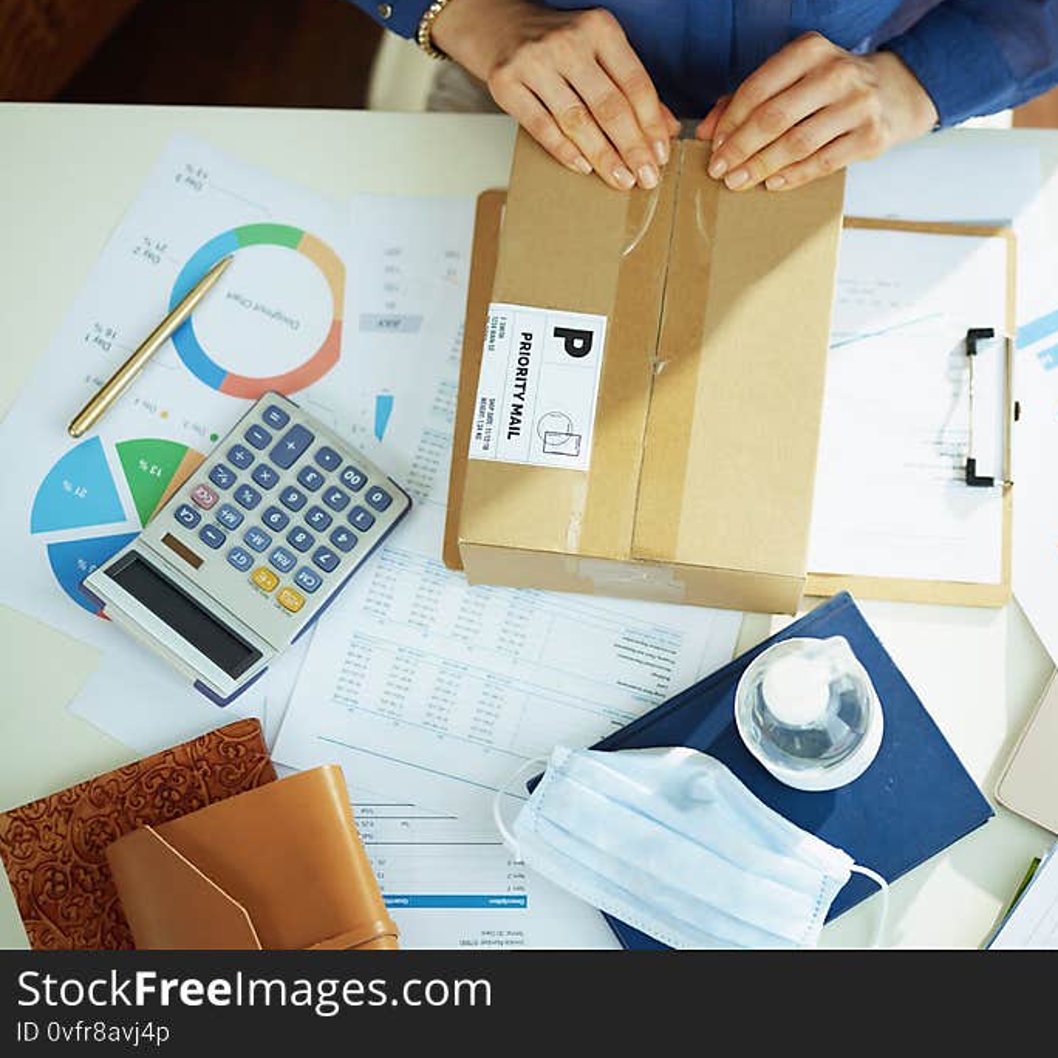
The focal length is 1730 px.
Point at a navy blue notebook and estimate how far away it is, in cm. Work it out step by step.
Location: (853, 812)
Endpoints: (642, 716), (992, 812)
Apparent span = √((992 − 642)² + (812 − 716)²) = 363 px
Physical span ≈ 19.6 cm
Depth = focal length × physical span ÷ apparent span = 1730 × 19.6 ÷ 363 = 93.4 cm
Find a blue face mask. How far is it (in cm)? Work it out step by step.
Location: (678, 849)
Endpoints: (498, 794), (882, 918)
Apparent span = √((882 − 498)² + (918 − 794)²) = 404 px
Physical span ≈ 21.4 cm
Depth = focal length × physical span ÷ apparent span = 1730 × 21.4 ÷ 404 = 91.6 cm
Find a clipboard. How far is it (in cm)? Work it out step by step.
Location: (814, 579)
Endpoints: (466, 337), (1009, 477)
Apparent span = √((1009 − 466)² + (477 − 337)²) = 561 px
Physical span ≈ 31.1 cm
Depth = focal length × physical span ÷ apparent span = 1730 × 31.1 ÷ 561 = 95.9 cm
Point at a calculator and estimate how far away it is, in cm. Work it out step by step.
Location: (249, 549)
Endpoints: (147, 645), (351, 447)
Apparent span = √((351 − 147)² + (645 − 447)²) = 284 px
Physical span ≈ 15.7 cm
Depth = focal length × physical span ÷ apparent span = 1730 × 15.7 ÷ 284 = 95.6 cm
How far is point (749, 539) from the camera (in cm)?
86.6
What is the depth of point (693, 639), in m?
0.96
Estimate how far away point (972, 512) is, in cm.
96.5
